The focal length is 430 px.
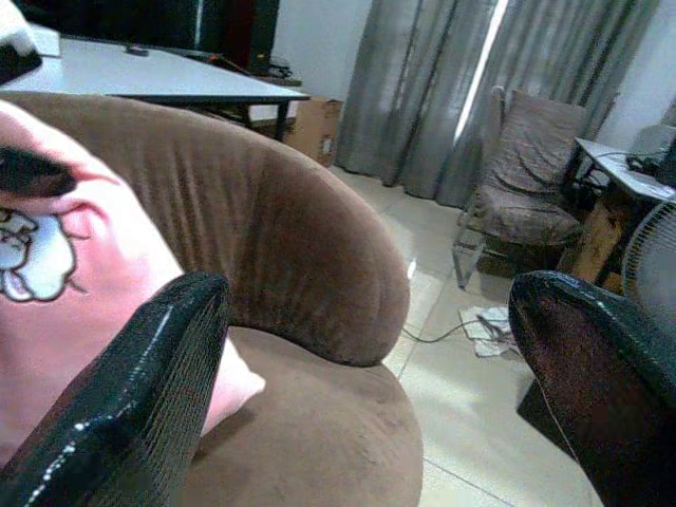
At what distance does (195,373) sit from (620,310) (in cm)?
7.6

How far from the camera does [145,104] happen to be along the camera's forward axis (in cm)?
74.2

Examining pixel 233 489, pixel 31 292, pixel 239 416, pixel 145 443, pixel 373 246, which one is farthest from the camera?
pixel 373 246

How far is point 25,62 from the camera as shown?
0.234 m

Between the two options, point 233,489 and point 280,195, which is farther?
point 280,195

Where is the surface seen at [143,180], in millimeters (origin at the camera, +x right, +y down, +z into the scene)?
(-305, -114, 675)

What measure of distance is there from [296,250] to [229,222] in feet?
0.405

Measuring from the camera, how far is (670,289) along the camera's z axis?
0.952 meters

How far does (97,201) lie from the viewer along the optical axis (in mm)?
319

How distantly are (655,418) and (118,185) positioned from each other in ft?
1.217

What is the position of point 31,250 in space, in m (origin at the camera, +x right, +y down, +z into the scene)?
(-0.211, -0.001, 0.296)

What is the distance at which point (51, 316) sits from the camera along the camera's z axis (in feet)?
1.016

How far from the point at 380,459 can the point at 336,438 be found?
0.216ft

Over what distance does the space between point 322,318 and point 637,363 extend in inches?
26.70

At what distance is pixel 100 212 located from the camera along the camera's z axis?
321mm

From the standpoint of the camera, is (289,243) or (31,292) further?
(289,243)

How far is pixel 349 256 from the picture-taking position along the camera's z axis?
2.335 feet

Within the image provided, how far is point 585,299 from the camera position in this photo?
3.07 inches

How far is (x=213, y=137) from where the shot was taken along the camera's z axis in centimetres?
75.4

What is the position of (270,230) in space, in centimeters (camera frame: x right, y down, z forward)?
(-11.5, -3.7, 74.9)

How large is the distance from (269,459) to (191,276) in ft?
1.606

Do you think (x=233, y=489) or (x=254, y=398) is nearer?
(x=233, y=489)

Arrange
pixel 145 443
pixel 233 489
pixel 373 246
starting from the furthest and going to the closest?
1. pixel 373 246
2. pixel 233 489
3. pixel 145 443
